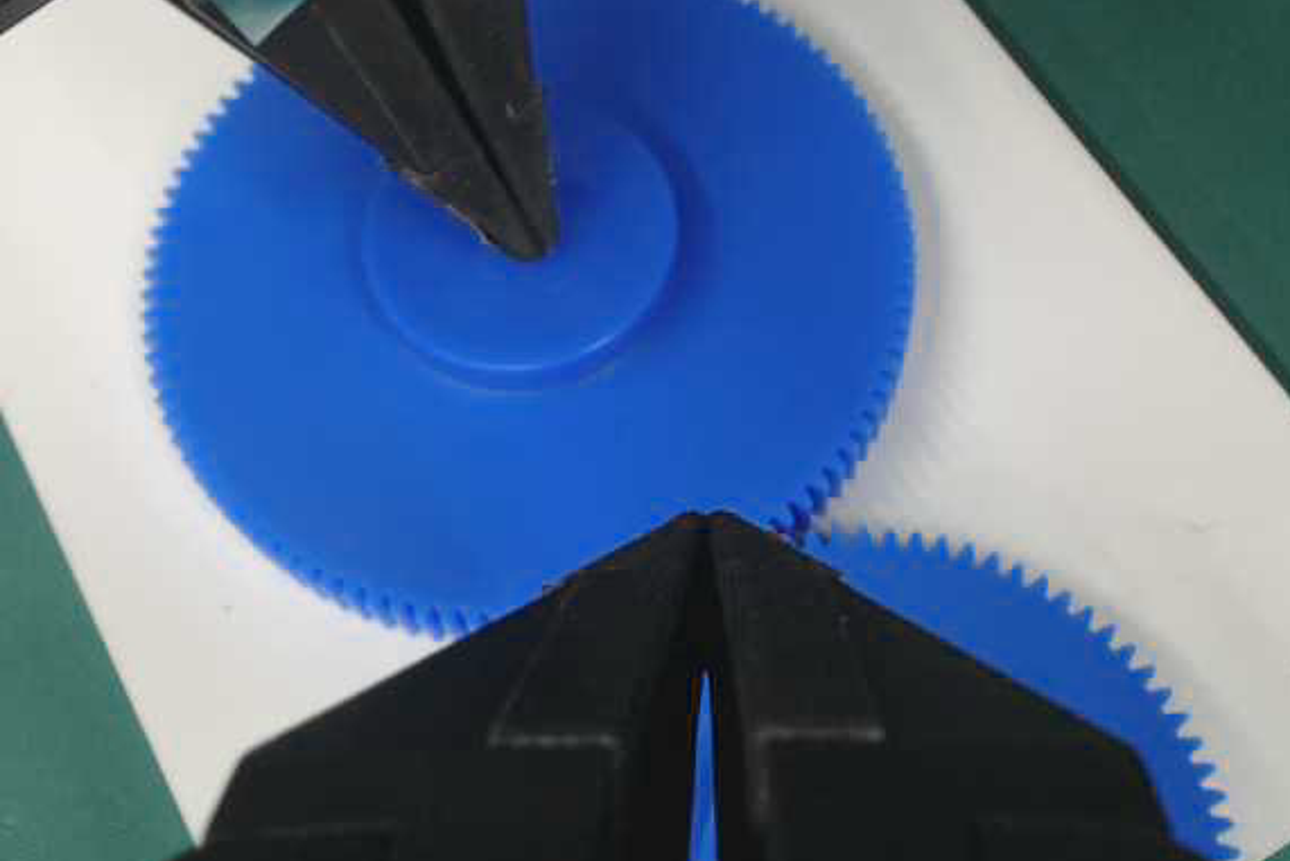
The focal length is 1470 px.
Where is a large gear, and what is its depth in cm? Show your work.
Location: (434, 419)
Edges: (161, 397), (897, 176)
Apparent size = √((897 - 161)² + (397 - 176)²) = 768 px
Physical size ≈ 15.2 cm
Depth = focal length · physical size / apparent size = 1470 · 15.2 / 768 = 29.1 cm
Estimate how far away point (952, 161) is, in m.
0.31
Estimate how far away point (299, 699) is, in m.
0.29
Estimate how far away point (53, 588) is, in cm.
29.8
